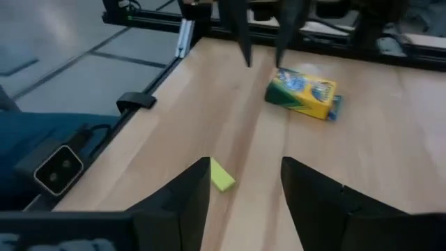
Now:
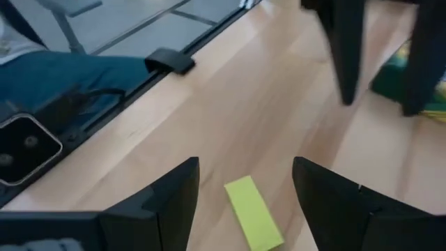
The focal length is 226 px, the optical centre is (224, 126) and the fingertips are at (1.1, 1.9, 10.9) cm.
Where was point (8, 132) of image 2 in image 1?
[55, 157]
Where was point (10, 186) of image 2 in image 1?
[55, 196]
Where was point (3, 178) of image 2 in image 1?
[52, 190]
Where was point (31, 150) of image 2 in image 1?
[67, 170]
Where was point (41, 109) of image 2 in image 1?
[67, 142]
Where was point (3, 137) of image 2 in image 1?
[53, 161]
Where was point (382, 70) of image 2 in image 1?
[269, 87]
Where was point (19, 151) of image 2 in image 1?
[60, 171]
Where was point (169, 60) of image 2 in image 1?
[137, 99]
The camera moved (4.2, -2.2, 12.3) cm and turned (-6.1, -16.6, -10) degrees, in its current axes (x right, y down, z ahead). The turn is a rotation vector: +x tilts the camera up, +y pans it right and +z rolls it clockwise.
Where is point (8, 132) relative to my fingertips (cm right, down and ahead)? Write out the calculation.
Match in image 1: (55, 157)
Lens distortion: small
With the camera's turn undone = (55, 157) rotated by (6.1, 16.6, 10) degrees = (141, 110)
Disparity in x = 141 - 8 = 133 px
Pixels from centre = 141 - 224 = -83 px
Depth = (focal length · move right - pixels from centre · move ahead) / disparity = (226 · 4.2 - (-83) · 12.3) / 133 = (949.2 - (-1020.9)) / 133 = 1970.1 / 133 = 14.8 cm
Right of the camera ≈ -14.3 cm
Down from the camera ≈ 0.3 cm
From the fingertips = (right, down, depth) - fingertips = (-14.3, 0.3, 14.8) - (1.1, 1.9, 10.9) = (-15.4, -1.6, 3.9) cm
Is that point where the fingertips would close? no
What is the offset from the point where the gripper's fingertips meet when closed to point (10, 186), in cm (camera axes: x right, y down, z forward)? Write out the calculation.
Match in image 1: (55, 196)
Lens distortion: small
With the camera's turn undone = (55, 196) rotated by (6.1, 16.6, 10) degrees = (137, 142)
Disparity in x = 137 - 10 = 127 px
Pixels from centre = 137 - 224 = -87 px
Depth = (focal length · move right - pixels from centre · move ahead) / disparity = (226 · 4.2 - (-87) · 12.3) / 127 = (949.2 - (-1070.1)) / 127 = 2019.3 / 127 = 15.9 cm
Right of the camera = (x - centre x) · depth / focal length = (10 - 224) · 15.9 / 226 = -15.1 cm
Down from the camera = (y - centre y) · depth / focal length = (186 - 126) · 15.9 / 226 = 4.2 cm
From the fingertips = (right, down, depth) - fingertips = (-15.1, 4.2, 15.9) - (1.1, 1.9, 10.9) = (-16.2, 2.3, 5.0) cm
Is that point where the fingertips would close? no
